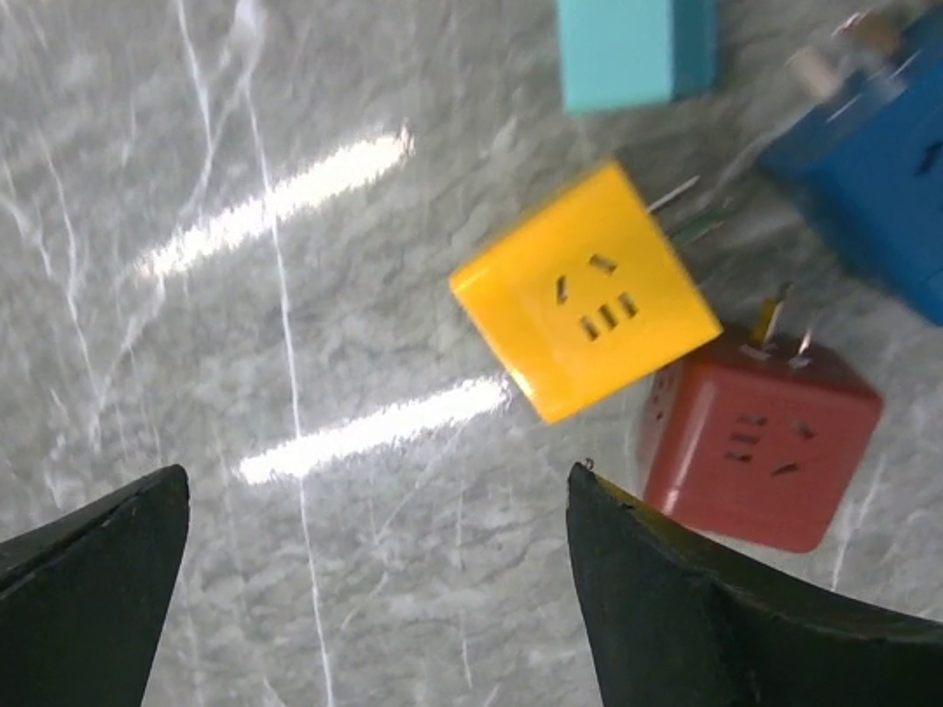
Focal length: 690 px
If you were aiming the camera, would you swing it right or left to put the blue cube at column 638, row 44 dead centre?
Options: right | left
=> right
If x-coordinates increased from the right edge toward the left edge, would the red block at column 755, row 437 have a higher x-coordinate than the yellow cube socket?
Options: yes | no
=> no
On a centred gripper, which side is a bumper pad against the blue cube at column 638, row 44 least needed, right or left?
Options: right | left
=> left
